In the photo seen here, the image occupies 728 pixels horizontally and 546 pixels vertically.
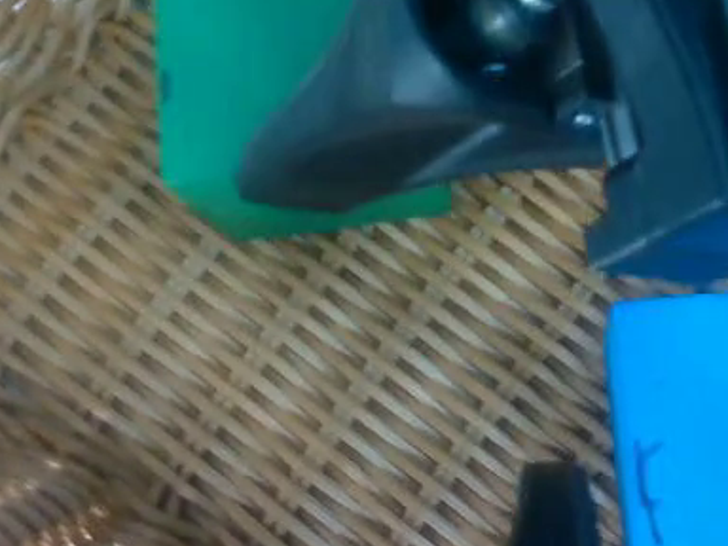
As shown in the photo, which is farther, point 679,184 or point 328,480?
point 328,480

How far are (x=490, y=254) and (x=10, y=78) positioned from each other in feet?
0.387

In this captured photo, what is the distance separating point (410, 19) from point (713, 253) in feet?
0.143

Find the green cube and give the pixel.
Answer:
(253, 61)

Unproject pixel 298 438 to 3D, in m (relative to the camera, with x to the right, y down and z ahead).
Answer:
(-0.014, 0.036, 0.254)

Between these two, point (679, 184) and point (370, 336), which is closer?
point (679, 184)

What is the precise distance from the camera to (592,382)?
0.245m

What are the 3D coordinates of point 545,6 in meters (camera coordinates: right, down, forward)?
(0.021, -0.031, 0.133)

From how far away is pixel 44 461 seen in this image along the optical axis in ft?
0.832

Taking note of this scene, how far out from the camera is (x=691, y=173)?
11.5 centimetres

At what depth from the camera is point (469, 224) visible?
0.846 feet

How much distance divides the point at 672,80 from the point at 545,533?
0.047 metres

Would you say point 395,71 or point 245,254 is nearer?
point 395,71

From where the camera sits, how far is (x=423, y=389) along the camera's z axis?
250mm

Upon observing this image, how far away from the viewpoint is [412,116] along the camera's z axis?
0.148m

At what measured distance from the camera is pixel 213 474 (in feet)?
0.830

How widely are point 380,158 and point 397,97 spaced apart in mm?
36

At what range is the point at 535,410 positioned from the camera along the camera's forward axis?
0.808 feet
